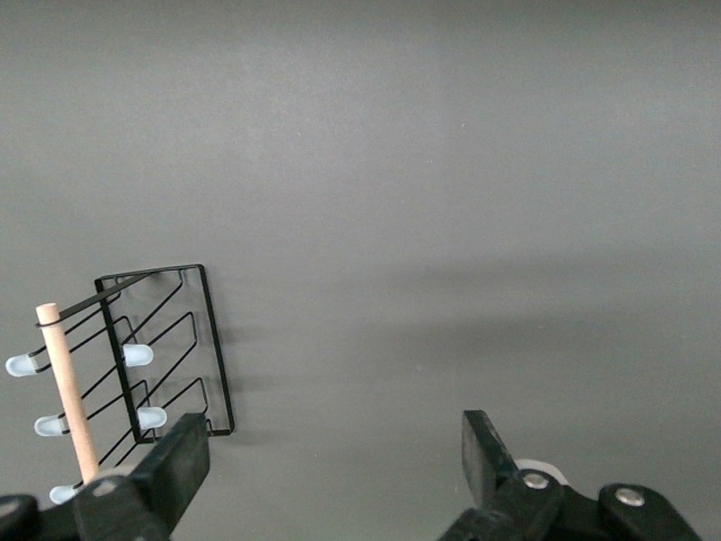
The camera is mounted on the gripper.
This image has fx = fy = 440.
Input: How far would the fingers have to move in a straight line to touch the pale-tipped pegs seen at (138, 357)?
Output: 301 mm.
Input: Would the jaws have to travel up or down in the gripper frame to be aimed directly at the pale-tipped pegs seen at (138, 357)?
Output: Down.
